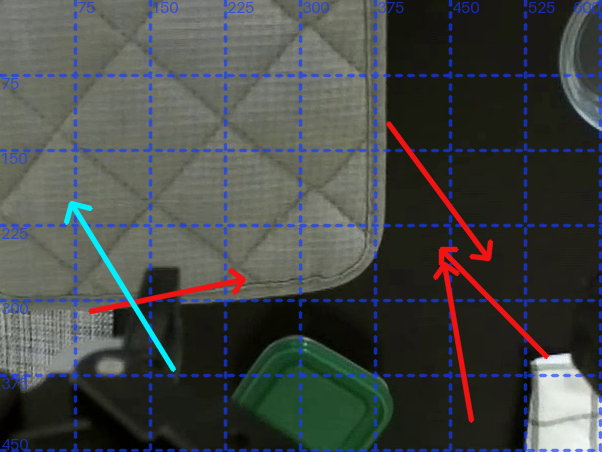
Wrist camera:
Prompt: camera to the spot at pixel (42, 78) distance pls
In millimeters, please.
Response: Roughly 312 mm.

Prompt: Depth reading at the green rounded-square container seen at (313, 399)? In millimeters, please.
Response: Roughly 465 mm.

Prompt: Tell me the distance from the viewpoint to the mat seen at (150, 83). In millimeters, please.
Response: Roughly 317 mm.

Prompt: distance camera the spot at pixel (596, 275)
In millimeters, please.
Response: Roughly 467 mm.

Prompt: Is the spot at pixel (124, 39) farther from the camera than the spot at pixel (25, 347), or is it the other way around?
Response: The spot at pixel (25, 347).

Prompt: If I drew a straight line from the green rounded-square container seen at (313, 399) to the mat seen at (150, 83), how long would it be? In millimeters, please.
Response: Roughly 237 mm.

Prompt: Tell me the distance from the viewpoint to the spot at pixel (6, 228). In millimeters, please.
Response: Roughly 335 mm.

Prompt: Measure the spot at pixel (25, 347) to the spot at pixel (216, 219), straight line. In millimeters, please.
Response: Roughly 226 mm.

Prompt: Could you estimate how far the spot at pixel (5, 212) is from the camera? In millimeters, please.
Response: Roughly 332 mm.

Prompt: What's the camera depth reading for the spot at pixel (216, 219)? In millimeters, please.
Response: Roughly 341 mm.

